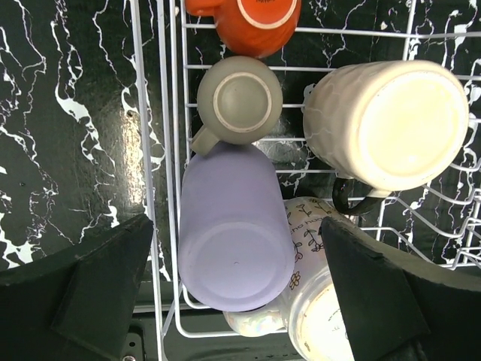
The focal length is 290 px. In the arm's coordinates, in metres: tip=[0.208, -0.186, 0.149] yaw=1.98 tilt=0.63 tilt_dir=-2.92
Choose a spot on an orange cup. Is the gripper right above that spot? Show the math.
Orange cup: pixel (254, 28)
Going straight down, the gripper lands at: (237, 221)
Gap right in the image ~ 0.018 m
Gap up in the image ~ 0.106 m
Image right, in the arm's axes = (cos(yaw), sin(yaw)) = (cos(1.98), sin(1.98)) = (-0.398, 0.917)
Image up, in the arm's axes = (-sin(yaw), cos(yaw)) = (-0.917, -0.398)
Move = gap right * image right + gap up * image up = 0.018 * (-0.398, 0.917) + 0.106 * (-0.917, -0.398) = (-0.104, -0.026) m
Goal = tip + move = (0.208, -0.186) + (-0.104, -0.026) = (0.104, -0.212) m
Length of the move = sqrt((-0.104)**2 + (-0.026)**2) = 0.107 m
Lined up (within 0.02 m)? 0.107 >= 0.02, so no
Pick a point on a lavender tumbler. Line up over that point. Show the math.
Lavender tumbler: pixel (236, 250)
Going straight down, the gripper lands at: (237, 221)
Gap right in the image ~ -0.001 m
Gap up in the image ~ -0.013 m
Image right, in the arm's axes = (cos(yaw), sin(yaw)) = (cos(1.98), sin(1.98)) = (-0.398, 0.917)
Image up, in the arm's axes = (-sin(yaw), cos(yaw)) = (-0.917, -0.398)
Move = gap right * image right + gap up * image up = -0.001 * (-0.398, 0.917) + (-0.013) * (-0.917, -0.398) = (0.012, 0.004) m
Goal = tip + move = (0.208, -0.186) + (0.012, 0.004) = (0.220, -0.182) m
Length of the move = sqrt(0.012**2 + 0.004**2) = 0.013 m
Already lined up (within 0.02 m)? 0.013 < 0.02, so yes
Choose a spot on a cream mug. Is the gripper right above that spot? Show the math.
Cream mug: pixel (386, 122)
Going straight down, the gripper lands at: (237, 221)
Gap right in the image ~ 0.095 m
Gap up in the image ~ 0.049 m
Image right, in the arm's axes = (cos(yaw), sin(yaw)) = (cos(1.98), sin(1.98)) = (-0.398, 0.917)
Image up, in the arm's axes = (-sin(yaw), cos(yaw)) = (-0.917, -0.398)
Move = gap right * image right + gap up * image up = 0.095 * (-0.398, 0.917) + 0.049 * (-0.917, -0.398) = (-0.083, 0.068) m
Goal = tip + move = (0.208, -0.186) + (-0.083, 0.068) = (0.125, -0.118) m
Length of the move = sqrt((-0.083)**2 + 0.068**2) = 0.107 m
Lined up (within 0.02 m)? 0.107 >= 0.02, so no
